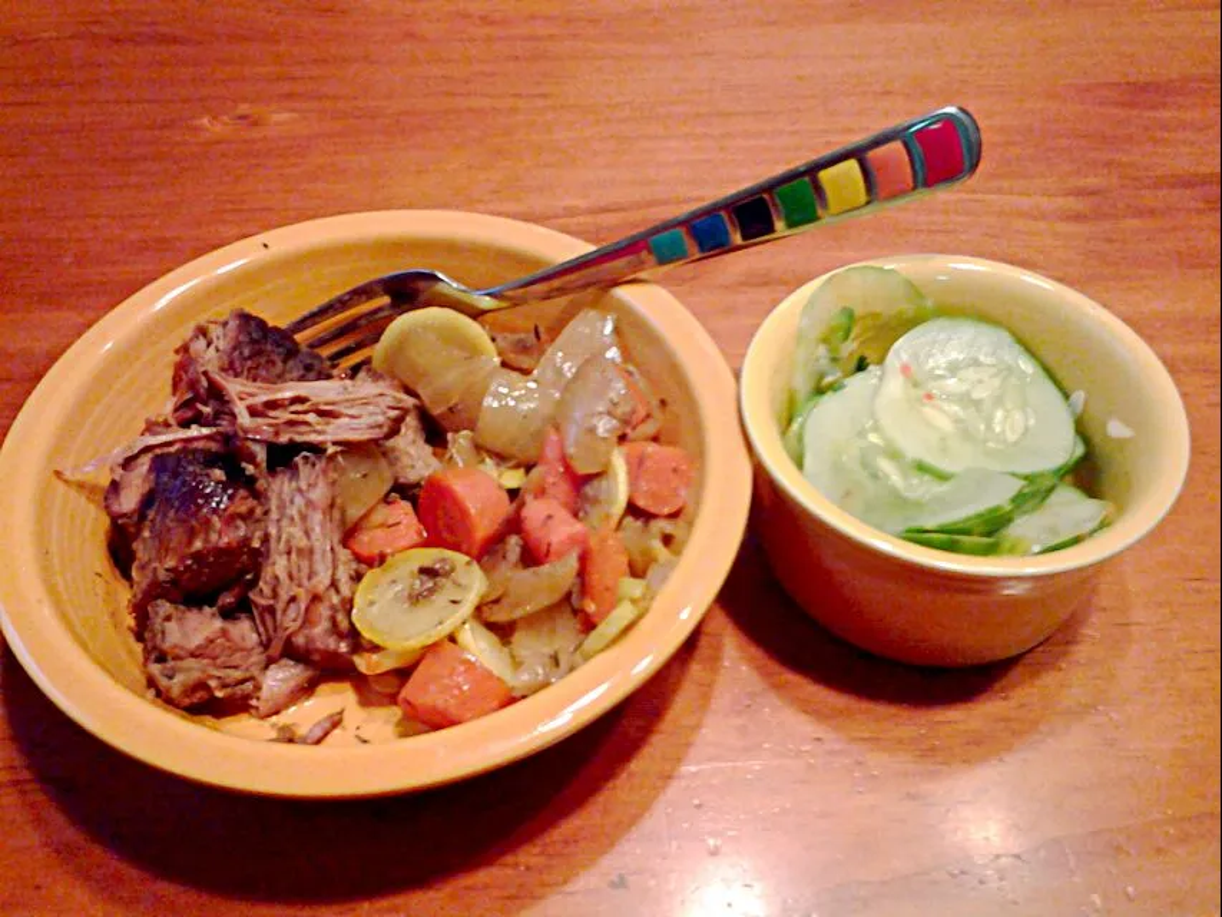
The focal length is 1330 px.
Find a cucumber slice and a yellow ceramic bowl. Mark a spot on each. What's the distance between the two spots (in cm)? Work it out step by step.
Cucumber slice: at (972, 401), depth ≈ 30.9 cm
Yellow ceramic bowl: at (946, 582), depth ≈ 28.0 cm
Gap across the image ≈ 4.1 cm
Depth gap = 30.9 − 28.0 = 2.9 cm
Straight-line distance = √(gap across the image² + depth gap²) = √(4.1² + 2.9²) = 5.0 cm
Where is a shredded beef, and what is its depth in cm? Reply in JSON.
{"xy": [305, 568], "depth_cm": 30.6}
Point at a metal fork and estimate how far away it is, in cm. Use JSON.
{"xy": [682, 238], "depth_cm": 32.2}
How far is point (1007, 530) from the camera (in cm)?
29.4
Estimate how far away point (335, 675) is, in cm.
31.0
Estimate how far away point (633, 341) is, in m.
0.34
